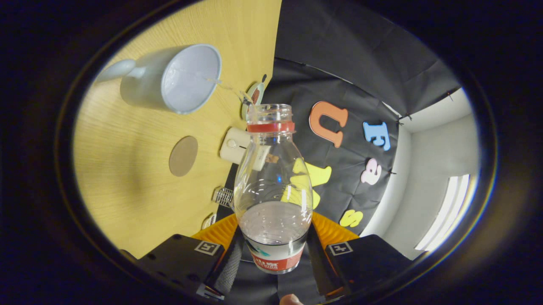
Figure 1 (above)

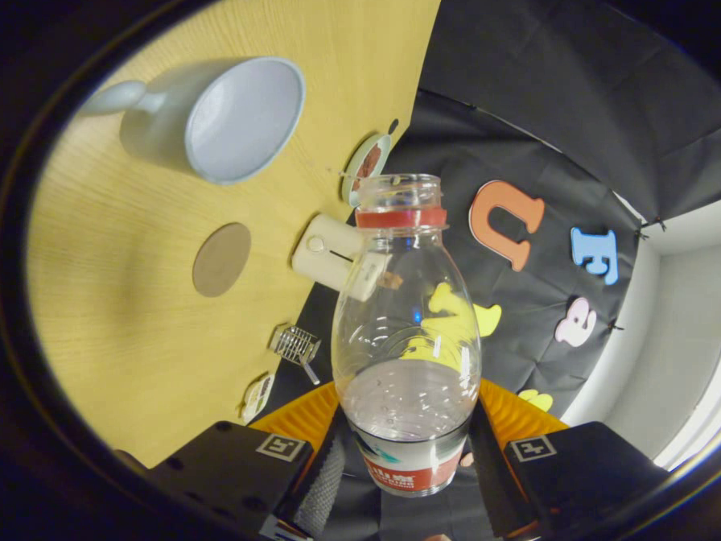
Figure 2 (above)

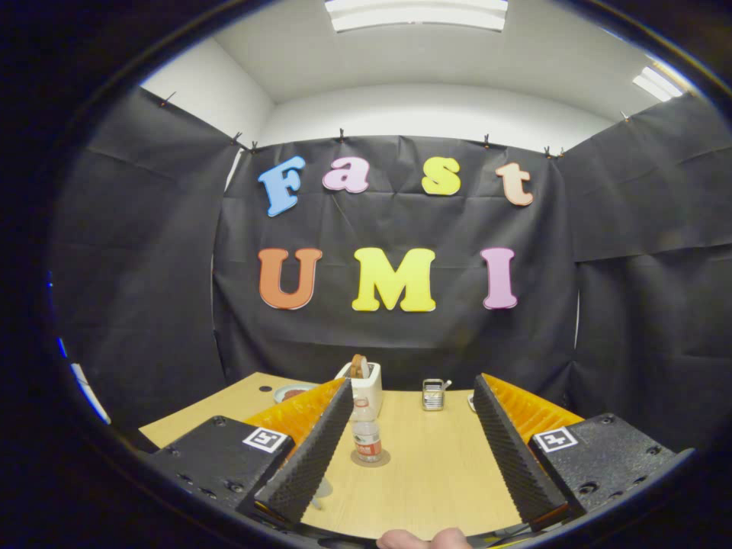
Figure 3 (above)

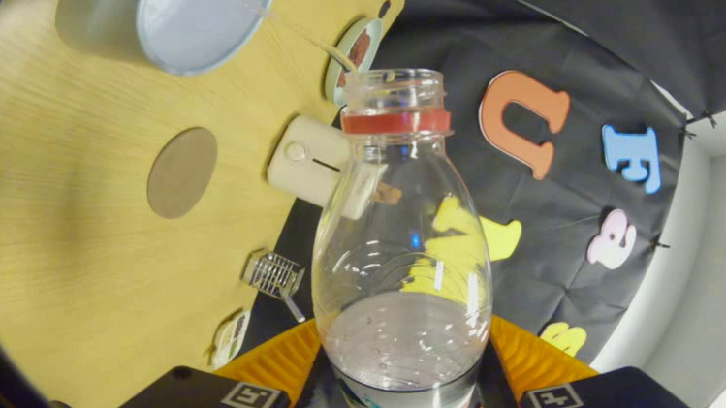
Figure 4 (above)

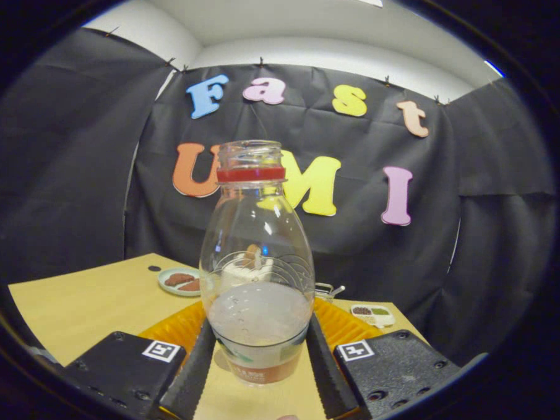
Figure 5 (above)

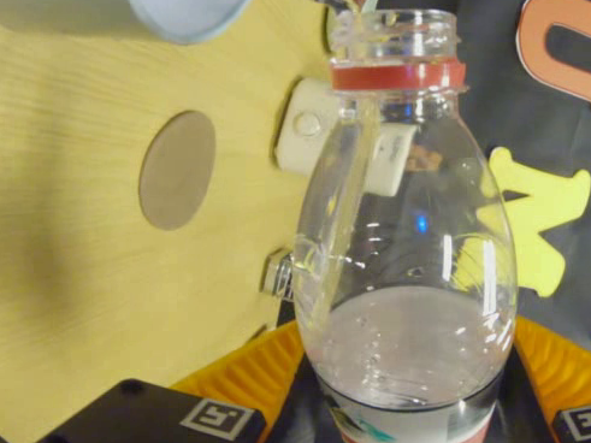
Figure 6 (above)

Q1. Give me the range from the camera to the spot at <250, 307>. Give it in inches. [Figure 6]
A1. 24.1

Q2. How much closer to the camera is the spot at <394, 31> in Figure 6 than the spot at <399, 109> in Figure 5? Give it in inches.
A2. 31.0

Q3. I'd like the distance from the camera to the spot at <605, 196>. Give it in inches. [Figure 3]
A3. 25.8

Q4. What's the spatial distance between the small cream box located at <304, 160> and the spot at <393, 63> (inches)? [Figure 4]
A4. 20.4

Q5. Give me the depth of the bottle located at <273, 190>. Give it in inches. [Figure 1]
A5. 3.6

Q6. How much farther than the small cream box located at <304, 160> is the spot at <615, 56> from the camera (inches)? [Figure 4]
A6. 13.9

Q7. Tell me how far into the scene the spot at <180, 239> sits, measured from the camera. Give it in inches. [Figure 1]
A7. 2.5

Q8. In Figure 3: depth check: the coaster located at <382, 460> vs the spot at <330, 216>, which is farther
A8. spot at <330, 216>

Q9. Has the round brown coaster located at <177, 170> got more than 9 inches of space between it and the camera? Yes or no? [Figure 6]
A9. Yes.

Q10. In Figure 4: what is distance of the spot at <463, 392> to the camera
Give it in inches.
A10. 3.9

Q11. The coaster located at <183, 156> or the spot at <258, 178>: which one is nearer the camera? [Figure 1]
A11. spot at <258, 178>

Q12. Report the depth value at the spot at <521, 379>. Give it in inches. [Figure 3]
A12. 33.2

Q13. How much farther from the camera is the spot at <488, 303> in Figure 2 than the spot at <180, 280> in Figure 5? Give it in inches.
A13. 8.9

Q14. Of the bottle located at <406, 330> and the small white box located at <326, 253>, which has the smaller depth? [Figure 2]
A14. bottle

